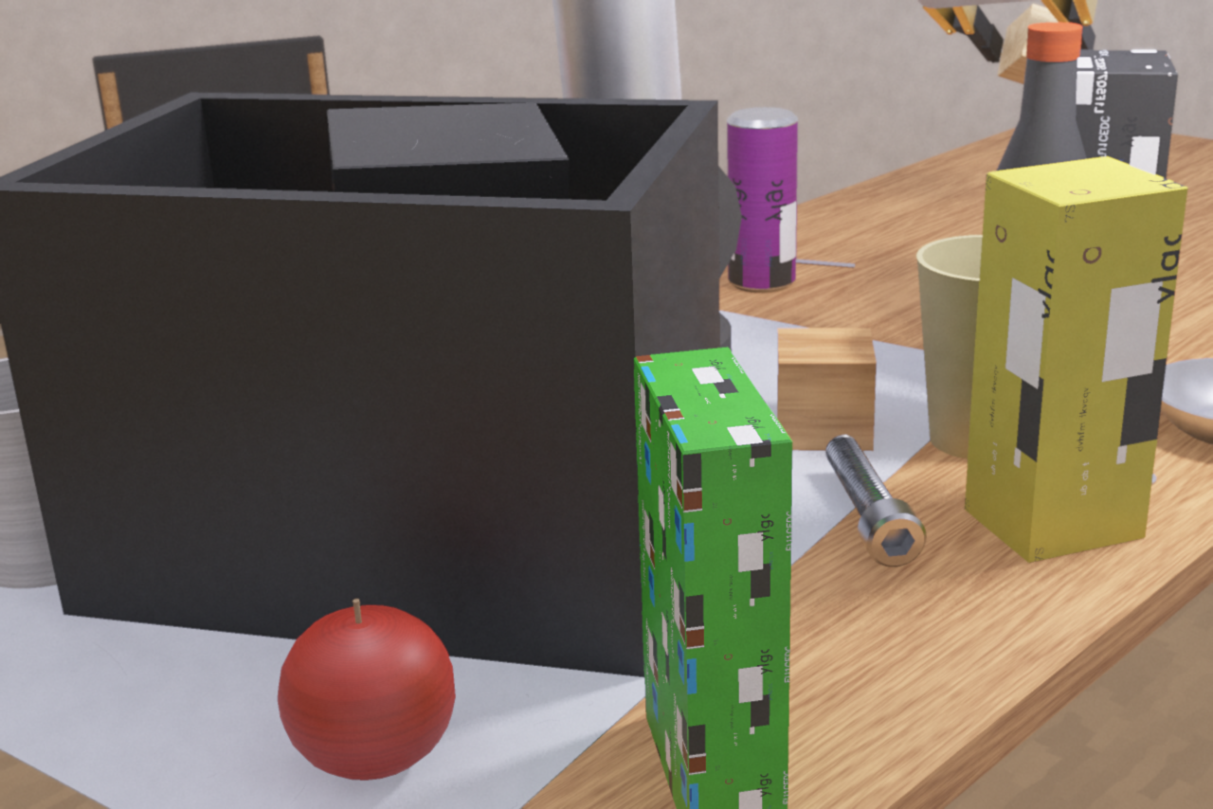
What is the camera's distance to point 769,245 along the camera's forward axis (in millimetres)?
1128

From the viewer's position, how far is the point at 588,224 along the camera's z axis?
0.596 m

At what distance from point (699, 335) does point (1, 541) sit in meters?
0.373

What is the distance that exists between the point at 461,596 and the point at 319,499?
0.079 meters

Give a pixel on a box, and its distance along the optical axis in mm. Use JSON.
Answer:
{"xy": [715, 579], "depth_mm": 524}

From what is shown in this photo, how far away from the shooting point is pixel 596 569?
0.661m

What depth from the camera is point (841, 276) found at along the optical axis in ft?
3.861

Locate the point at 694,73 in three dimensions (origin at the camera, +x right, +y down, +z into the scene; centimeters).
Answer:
(24.6, -92.8, 417.5)

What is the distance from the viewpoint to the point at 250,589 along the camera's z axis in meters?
0.713

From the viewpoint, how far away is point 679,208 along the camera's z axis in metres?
0.687

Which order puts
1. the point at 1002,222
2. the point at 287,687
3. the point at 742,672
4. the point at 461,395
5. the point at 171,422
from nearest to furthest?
1. the point at 742,672
2. the point at 287,687
3. the point at 461,395
4. the point at 171,422
5. the point at 1002,222

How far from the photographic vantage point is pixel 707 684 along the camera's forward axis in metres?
0.541

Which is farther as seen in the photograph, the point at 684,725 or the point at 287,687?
the point at 287,687

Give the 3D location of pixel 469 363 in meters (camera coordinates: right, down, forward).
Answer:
(-0.058, -0.018, 0.635)

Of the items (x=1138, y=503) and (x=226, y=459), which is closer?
(x=226, y=459)

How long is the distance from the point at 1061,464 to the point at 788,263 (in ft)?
1.418

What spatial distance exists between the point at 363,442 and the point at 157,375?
101mm

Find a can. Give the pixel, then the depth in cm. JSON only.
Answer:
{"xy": [764, 197], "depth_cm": 111.2}

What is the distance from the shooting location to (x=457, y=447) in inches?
25.71
